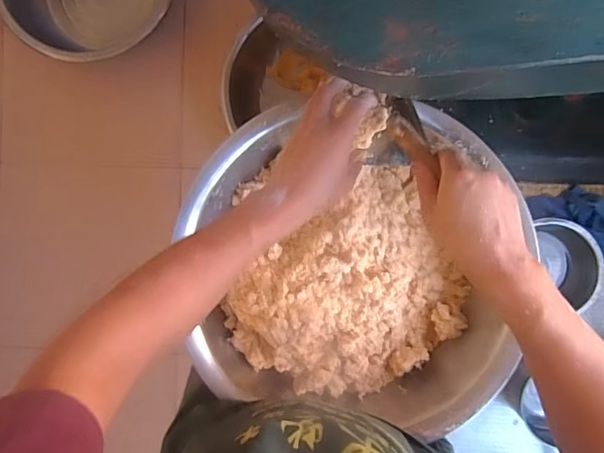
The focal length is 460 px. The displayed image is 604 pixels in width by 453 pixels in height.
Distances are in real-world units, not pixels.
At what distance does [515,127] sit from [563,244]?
9.42 inches

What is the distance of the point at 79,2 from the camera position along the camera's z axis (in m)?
1.438

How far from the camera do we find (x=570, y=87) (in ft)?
1.085

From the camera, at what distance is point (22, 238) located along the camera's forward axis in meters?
1.647

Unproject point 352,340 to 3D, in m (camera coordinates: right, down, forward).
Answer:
(0.069, 0.156, 0.631)

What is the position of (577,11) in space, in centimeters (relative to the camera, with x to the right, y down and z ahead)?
(16.4, -12.8, 27.3)

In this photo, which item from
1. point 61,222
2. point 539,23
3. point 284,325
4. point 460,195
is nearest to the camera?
point 539,23

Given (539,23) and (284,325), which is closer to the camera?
(539,23)

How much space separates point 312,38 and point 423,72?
0.237 ft

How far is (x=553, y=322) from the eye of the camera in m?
0.361

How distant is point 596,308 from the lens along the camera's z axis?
0.879 metres

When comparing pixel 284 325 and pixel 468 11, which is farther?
pixel 284 325

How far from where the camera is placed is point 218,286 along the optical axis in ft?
1.373

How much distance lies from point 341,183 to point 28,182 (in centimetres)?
146.6

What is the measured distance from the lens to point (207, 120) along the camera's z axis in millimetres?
1470

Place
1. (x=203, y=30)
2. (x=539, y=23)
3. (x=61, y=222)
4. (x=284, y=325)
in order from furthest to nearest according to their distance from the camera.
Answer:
(x=61, y=222) → (x=203, y=30) → (x=284, y=325) → (x=539, y=23)

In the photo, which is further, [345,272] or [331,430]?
[345,272]

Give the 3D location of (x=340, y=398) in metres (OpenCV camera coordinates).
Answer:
(0.055, 0.247, 0.665)

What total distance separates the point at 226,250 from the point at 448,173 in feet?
0.690

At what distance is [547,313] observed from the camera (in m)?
0.363

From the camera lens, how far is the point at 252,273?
24.59 inches

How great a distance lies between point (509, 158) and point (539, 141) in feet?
0.209

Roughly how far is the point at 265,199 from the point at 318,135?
0.081 meters
